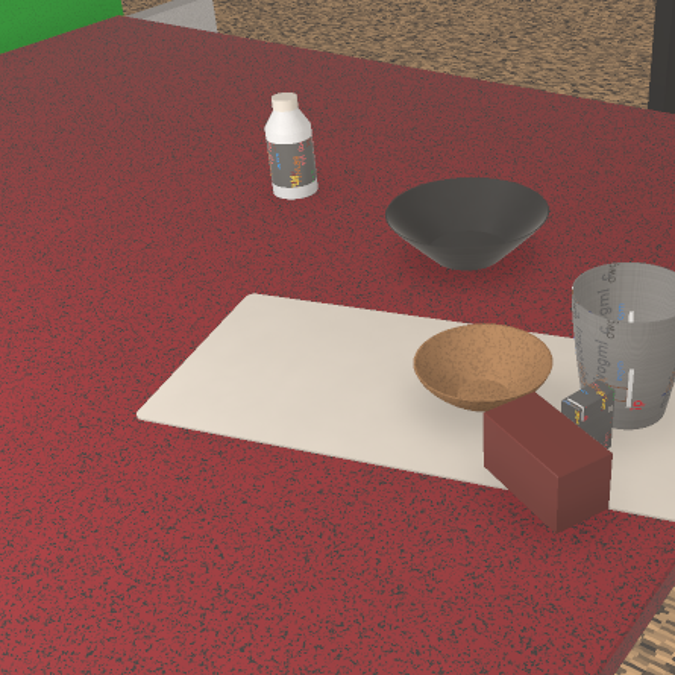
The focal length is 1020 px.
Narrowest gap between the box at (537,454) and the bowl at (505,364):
2.0 centimetres
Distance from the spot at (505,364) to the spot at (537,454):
18.1 centimetres
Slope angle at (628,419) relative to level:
80°
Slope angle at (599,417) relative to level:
90°
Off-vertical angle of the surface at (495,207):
44°
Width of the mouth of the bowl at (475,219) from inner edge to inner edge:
16.9 centimetres
